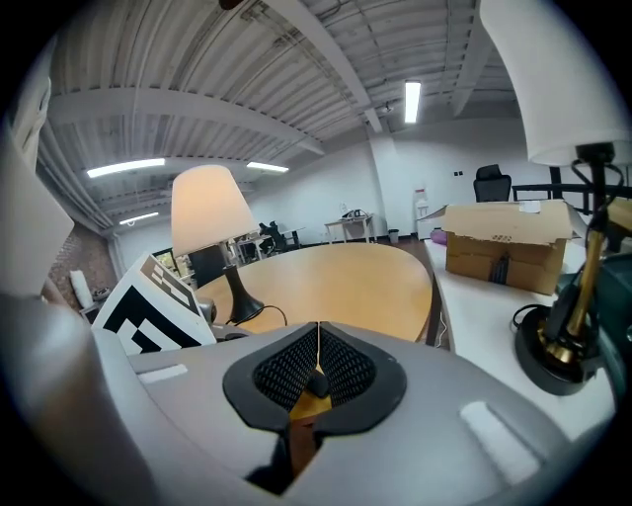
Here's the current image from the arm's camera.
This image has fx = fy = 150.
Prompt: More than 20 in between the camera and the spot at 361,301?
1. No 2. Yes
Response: 1

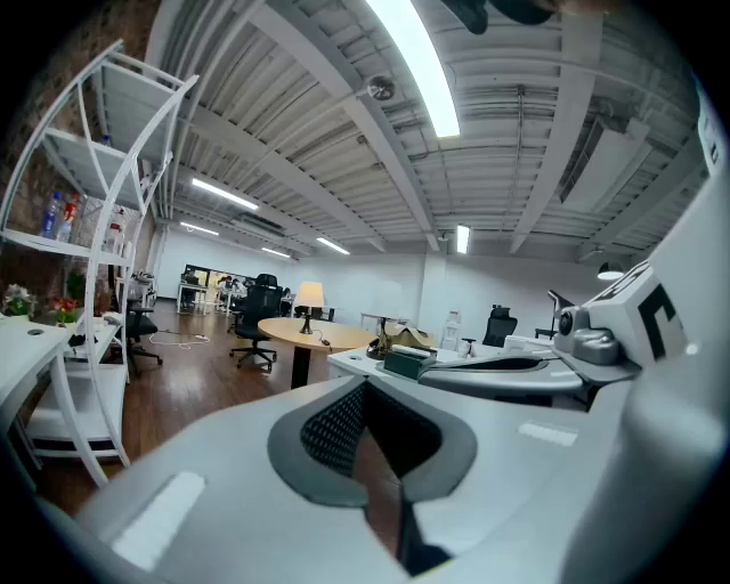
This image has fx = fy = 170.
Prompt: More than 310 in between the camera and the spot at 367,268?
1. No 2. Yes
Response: 1

